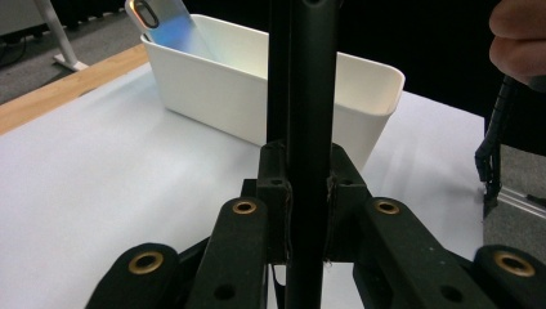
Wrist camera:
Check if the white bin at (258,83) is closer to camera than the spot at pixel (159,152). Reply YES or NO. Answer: YES
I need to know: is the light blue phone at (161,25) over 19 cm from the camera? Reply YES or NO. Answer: YES
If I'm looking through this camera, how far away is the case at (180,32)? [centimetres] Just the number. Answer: 34.1
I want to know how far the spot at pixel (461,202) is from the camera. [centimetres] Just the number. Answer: 29.2
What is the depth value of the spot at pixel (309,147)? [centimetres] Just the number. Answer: 7.8
